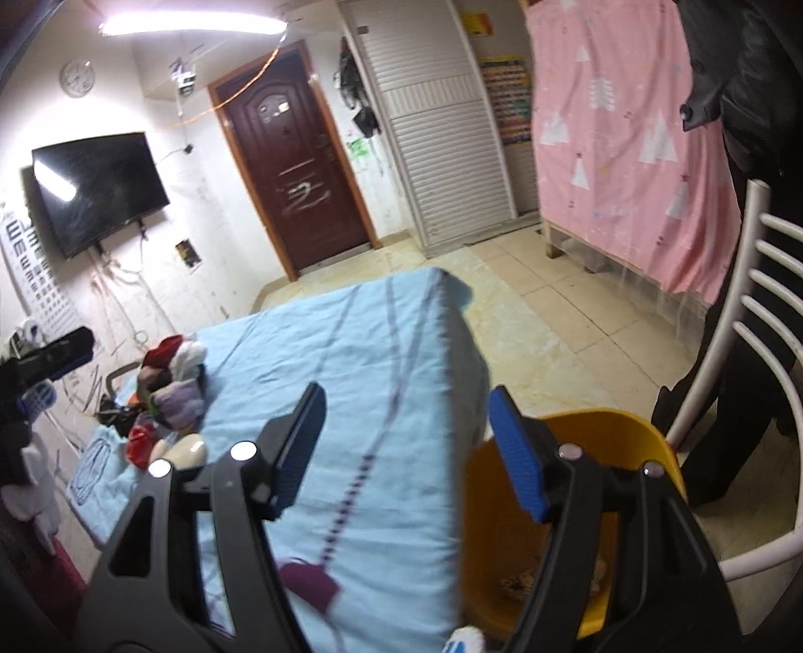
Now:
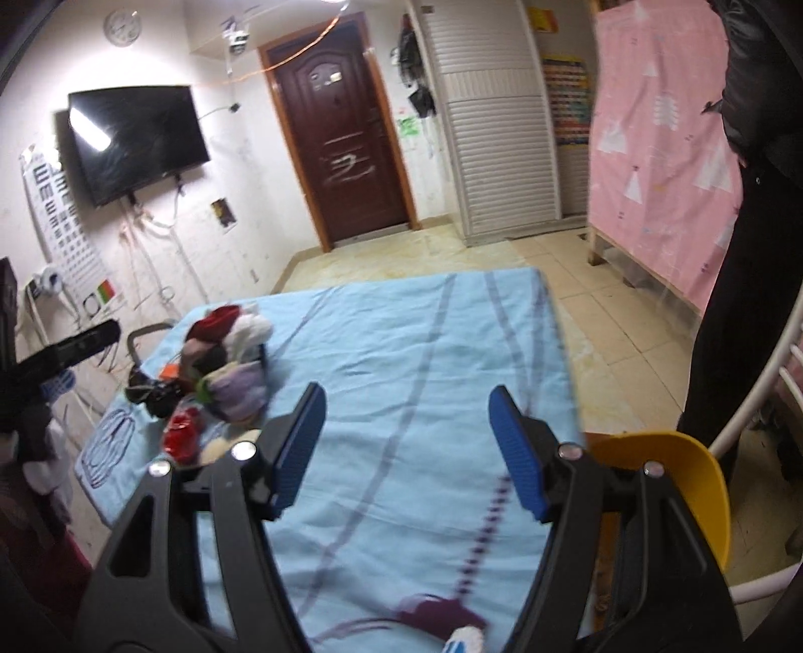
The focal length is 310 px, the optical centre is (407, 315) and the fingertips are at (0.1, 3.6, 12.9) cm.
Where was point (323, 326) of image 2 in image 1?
[251, 346]
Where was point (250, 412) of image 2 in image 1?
[188, 420]
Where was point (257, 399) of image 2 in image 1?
[193, 409]
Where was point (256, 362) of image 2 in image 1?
[192, 380]
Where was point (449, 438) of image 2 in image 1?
[329, 425]
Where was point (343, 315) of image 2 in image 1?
[267, 334]
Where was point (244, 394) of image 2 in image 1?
[181, 406]
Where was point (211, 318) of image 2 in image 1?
[159, 347]
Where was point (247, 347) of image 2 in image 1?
[186, 368]
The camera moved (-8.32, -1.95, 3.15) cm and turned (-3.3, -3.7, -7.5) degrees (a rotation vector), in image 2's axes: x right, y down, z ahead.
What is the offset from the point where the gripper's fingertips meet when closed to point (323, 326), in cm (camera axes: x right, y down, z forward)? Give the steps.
Same point in image 1: (251, 346)
Lens distortion: too large to triangulate
Depth: about 33.8 cm
Right of the camera: about -9.5 cm
Down from the camera: about 1.2 cm
Offset = (right, down, depth) - fingertips = (-9.5, 1.2, 33.8) - (0.1, 3.6, 12.9) = (-9.6, -2.4, 20.9) cm
Would the fingertips close on that exact spot? no
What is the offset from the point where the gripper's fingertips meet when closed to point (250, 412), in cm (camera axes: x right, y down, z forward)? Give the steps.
Same point in image 1: (188, 420)
Lens distortion: too large to triangulate
Depth: about 23.0 cm
Right of the camera: about -13.5 cm
Down from the camera: about 8.3 cm
Offset = (right, down, depth) - fingertips = (-13.5, 8.3, 23.0) - (0.1, 3.6, 12.9) = (-13.6, 4.7, 10.1) cm
Would the fingertips close on that exact spot? no
